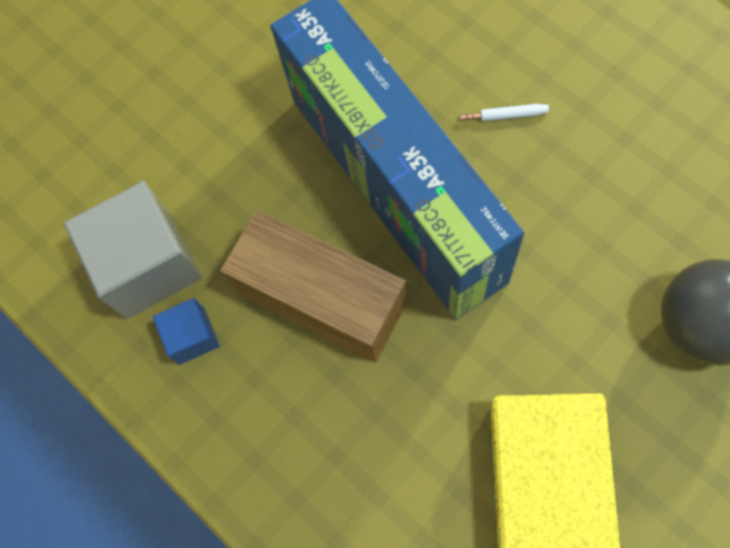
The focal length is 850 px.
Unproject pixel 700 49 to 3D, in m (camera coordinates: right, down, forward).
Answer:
(0.211, -0.141, 0.530)

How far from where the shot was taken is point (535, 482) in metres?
0.428

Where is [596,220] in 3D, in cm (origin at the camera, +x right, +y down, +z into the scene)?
(13.7, -3.2, 50.1)

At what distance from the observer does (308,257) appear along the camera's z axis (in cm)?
46.1

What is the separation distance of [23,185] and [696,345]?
409 mm

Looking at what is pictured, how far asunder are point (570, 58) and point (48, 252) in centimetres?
34.7

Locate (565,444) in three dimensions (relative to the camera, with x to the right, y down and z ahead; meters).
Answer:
(0.102, 0.087, 0.433)

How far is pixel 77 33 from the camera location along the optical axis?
1.862 ft

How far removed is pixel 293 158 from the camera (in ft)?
1.733

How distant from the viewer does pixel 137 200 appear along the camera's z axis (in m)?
0.472

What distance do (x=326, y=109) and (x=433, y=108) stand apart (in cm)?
10.0

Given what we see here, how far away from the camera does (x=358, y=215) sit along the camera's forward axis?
1.684ft

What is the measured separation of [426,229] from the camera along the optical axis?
1.360 ft

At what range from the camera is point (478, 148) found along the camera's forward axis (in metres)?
0.521

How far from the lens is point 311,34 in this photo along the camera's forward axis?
17.80 inches
